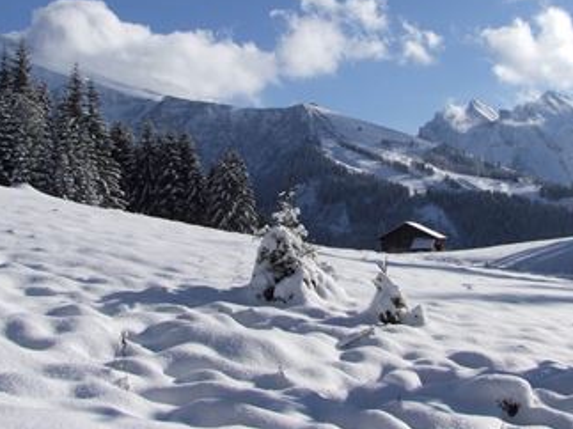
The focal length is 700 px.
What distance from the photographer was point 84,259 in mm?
10696

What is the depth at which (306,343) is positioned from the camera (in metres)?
7.71

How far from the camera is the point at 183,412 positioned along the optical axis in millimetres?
5516

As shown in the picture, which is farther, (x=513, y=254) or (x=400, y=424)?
(x=513, y=254)

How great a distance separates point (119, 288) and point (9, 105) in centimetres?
4390

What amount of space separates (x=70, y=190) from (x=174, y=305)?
4190cm

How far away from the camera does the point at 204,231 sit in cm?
1888

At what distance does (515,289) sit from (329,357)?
10.8m

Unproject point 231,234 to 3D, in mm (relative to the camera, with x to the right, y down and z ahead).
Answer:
(-1460, 526, 19489)

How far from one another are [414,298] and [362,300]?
1.68 metres

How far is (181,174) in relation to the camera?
204 ft

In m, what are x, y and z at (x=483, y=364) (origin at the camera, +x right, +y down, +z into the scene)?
(2.18, 1.65, 7.77)

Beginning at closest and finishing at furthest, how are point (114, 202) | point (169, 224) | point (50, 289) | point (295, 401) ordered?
1. point (295, 401)
2. point (50, 289)
3. point (169, 224)
4. point (114, 202)

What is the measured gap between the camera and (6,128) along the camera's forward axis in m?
48.4

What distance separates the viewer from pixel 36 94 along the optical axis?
61.1 meters

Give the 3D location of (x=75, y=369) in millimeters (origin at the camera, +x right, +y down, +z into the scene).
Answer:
(-1683, 1234, 6017)

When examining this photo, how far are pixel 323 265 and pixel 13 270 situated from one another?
14.3 ft

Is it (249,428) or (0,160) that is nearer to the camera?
(249,428)

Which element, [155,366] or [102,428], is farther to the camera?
[155,366]

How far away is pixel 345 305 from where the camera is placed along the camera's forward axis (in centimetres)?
1000

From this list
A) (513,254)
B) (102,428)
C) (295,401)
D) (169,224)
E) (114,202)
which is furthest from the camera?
(114,202)

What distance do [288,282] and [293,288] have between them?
100mm

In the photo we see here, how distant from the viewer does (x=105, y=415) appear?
5.19 m
